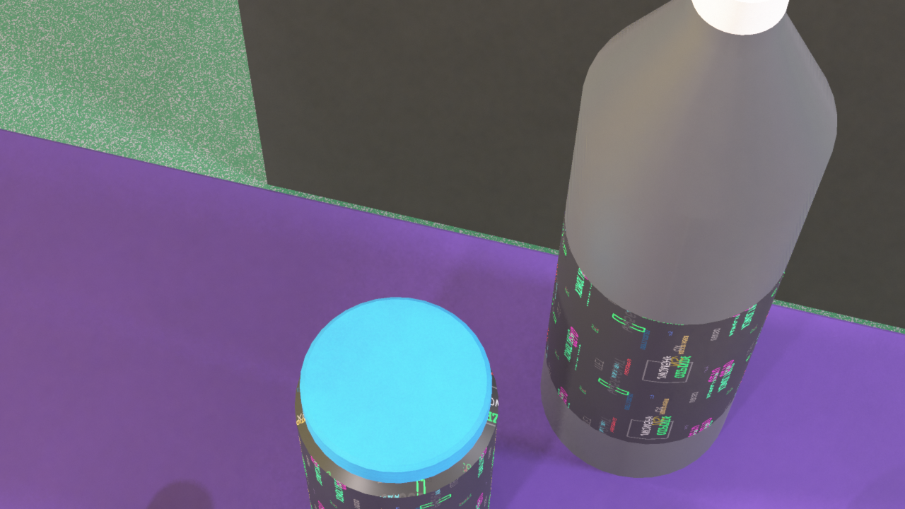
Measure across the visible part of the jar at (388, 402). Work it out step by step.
Physical span ≈ 7.9 cm
Opposite edges: (295, 402), (498, 402)
Span in pixels = 498 − 295 = 203 px
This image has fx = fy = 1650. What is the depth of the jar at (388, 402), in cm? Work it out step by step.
Depth = focal length × physical span / span in pixels = 1650 × 7.9 / 203 = 64.2 cm
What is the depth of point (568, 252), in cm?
63.3
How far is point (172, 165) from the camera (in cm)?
154.9
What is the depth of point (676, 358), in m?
0.637
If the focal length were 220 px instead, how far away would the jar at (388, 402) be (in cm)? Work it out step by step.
Depth = focal length × physical span / span in pixels = 220 × 7.9 / 203 = 8.6 cm
